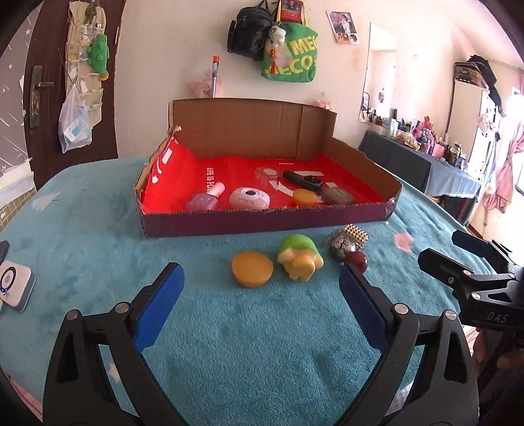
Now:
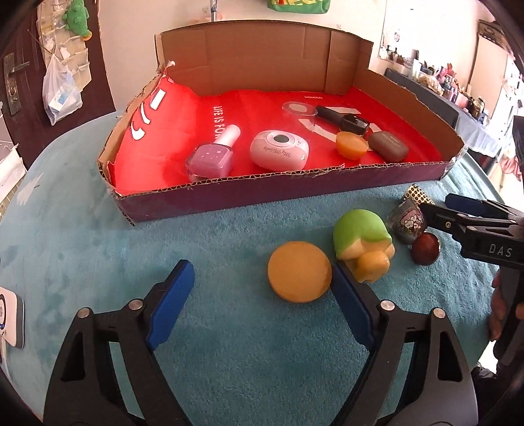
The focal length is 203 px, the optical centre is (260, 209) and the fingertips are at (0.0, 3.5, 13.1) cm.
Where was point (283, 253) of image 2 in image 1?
[242, 256]
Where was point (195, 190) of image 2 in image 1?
[192, 216]
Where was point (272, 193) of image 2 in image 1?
[240, 225]
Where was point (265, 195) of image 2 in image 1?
[236, 227]
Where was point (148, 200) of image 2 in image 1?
[161, 221]
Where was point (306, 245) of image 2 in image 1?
[256, 253]
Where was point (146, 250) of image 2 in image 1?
[154, 253]
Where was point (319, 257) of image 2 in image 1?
[265, 260]
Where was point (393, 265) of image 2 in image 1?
[327, 274]
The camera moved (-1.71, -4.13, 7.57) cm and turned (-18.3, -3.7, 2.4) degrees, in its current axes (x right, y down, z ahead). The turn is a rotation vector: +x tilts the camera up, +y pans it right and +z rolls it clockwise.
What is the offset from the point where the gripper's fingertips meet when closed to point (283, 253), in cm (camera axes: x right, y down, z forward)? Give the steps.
In image 1: (242, 256)
Lens distortion: small
Corrected for the turn = (242, 256) rotated by (18.3, 3.7, -2.4) degrees = (256, 191)
Shift in y = 191 - 253 = -62 px
Pixels from centre = 191 - 209 = -18 px
Depth = (focal length * move down - pixels from centre * move ahead) / shift = (203 * (-4.13) - (-18) * 7.57) / (-62) = (-838.39 - (-136.26)) / (-62) = -702.13 / (-62) = 11.3 cm
Right of the camera = (x - centre x) * depth / focal length = (283 - 260) * 11.3 / 203 = 1.3 cm
Down from the camera = (y - centre y) * depth / focal length = (253 - 209) * 11.3 / 203 = 2.4 cm
Offset = (right, down, depth) - fingertips = (1.3, 2.4, 11.3) - (0.0, 3.5, 13.1) = (1.3, -1.1, -1.8) cm
Between the fingers? maybe
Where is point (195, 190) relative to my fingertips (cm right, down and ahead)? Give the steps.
In image 1: (192, 216)
Lens distortion: small
Corrected for the turn = (192, 216) rotated by (18.3, 3.7, -2.4) degrees = (203, 153)
Shift in y = 153 - 190 = -37 px
Pixels from centre = 153 - 209 = -56 px
Depth = (focal length * move down - pixels from centre * move ahead) / shift = (203 * (-4.13) - (-56) * 7.57) / (-37) = (-838.39 - (-423.92)) / (-37) = -414.47 / (-37) = 11.2 cm
Right of the camera: about -3.8 cm
Down from the camera: about -1.1 cm
Offset = (right, down, depth) - fingertips = (-3.8, -1.1, 11.2) - (0.0, 3.5, 13.1) = (-3.8, -4.6, -1.9) cm
Between the fingers? no
